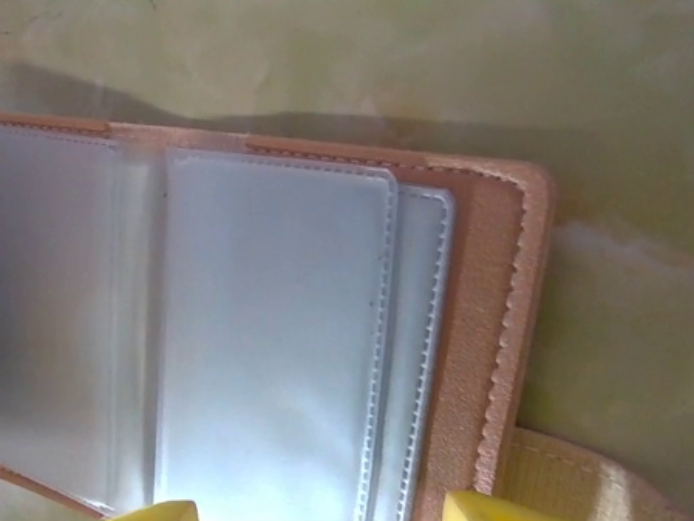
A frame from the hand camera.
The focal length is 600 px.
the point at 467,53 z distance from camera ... 3.9 inches.
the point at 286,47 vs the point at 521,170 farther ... The point at 286,47.
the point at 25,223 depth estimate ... 5.8 inches.
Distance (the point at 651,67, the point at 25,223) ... 5.5 inches.
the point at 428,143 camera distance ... 4.1 inches.
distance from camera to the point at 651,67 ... 3.3 inches.
